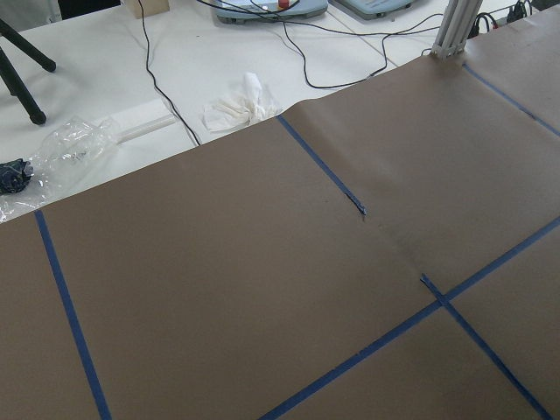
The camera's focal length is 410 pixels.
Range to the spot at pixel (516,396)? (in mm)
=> 449
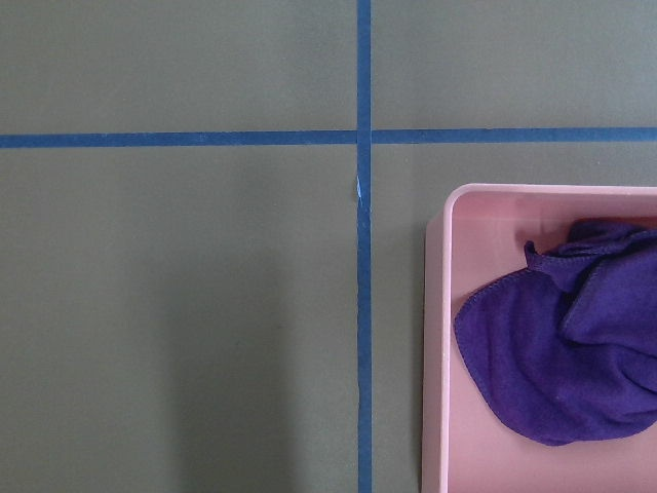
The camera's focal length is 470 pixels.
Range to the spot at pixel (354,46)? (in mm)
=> 349
